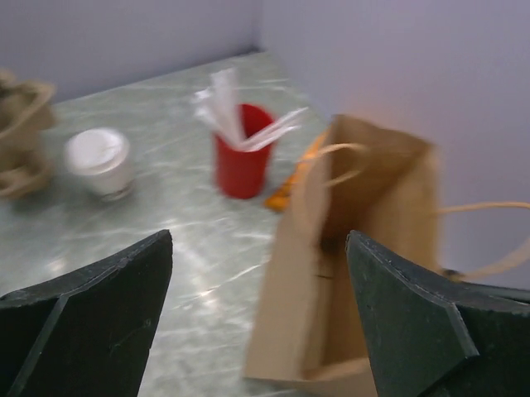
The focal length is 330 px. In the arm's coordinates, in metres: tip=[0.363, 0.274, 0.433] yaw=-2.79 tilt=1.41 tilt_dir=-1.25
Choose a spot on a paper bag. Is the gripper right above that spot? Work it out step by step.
Paper bag: pixel (302, 322)
Going straight down, the gripper lands at: (229, 342)
Gap right in the picture ≈ 0.046 m
Gap up in the picture ≈ -0.018 m (as if seen from straight overhead; perspective puts the point's pixel above the landing spot)
Picture right, in the arm's axes = (cos(yaw), sin(yaw)) = (cos(-2.79), sin(-2.79)) = (-0.939, -0.344)
Picture up, in the arm's axes = (-sin(yaw), cos(yaw)) = (0.344, -0.939)
Move = gap right × picture right + gap up × picture up = 0.046 × (-0.939, -0.344) + (-0.018) × (0.344, -0.939) = (-0.049, 0.001) m
New position = tip + move = (0.363, 0.274) + (-0.049, 0.001) = (0.314, 0.275) m
Length of the move = √((-0.049)² + 0.001²) = 0.049 m
Lined up (within 0.02 m)? 0.049 ≥ 0.02, so no
